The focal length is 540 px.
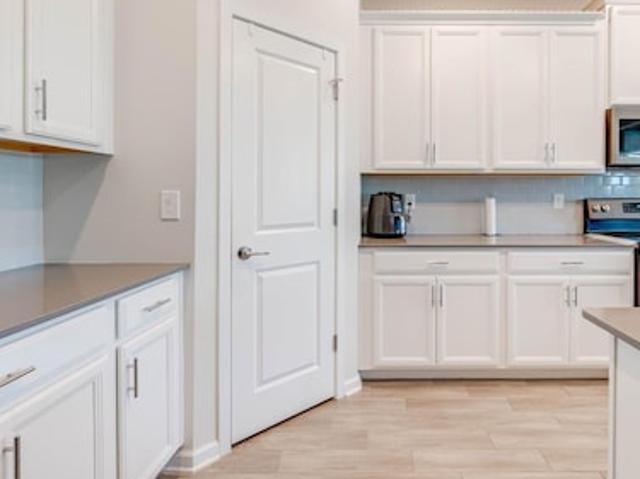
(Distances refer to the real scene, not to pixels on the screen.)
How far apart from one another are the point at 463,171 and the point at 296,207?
1.33 meters

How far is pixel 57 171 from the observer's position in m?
2.46

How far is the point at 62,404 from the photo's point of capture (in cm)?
161

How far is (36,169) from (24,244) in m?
0.33

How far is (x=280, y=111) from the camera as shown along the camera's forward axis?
9.10 feet

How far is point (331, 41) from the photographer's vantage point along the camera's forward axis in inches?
118

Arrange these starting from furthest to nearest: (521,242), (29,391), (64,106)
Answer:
(521,242), (64,106), (29,391)

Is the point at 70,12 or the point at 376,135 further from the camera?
the point at 376,135

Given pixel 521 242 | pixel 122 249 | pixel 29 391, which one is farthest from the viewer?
pixel 521 242

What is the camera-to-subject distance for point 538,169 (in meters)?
3.51

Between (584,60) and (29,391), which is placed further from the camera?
(584,60)

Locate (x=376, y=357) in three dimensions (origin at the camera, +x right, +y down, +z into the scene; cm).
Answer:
(37, 73, 343)

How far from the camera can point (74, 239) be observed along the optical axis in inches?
97.3

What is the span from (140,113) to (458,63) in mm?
2125

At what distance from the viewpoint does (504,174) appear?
3.69 metres

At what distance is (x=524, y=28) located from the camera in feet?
11.3

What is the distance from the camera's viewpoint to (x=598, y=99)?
342 centimetres

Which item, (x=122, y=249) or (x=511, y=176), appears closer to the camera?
(x=122, y=249)

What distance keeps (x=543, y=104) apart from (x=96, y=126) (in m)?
2.73

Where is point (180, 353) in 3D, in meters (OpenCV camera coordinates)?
(-0.58, 0.48, 2.43)

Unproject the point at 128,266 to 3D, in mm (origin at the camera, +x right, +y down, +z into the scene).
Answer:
(-785, 106, 2384)

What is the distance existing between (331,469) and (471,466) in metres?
0.61

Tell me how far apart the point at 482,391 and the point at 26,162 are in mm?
2692
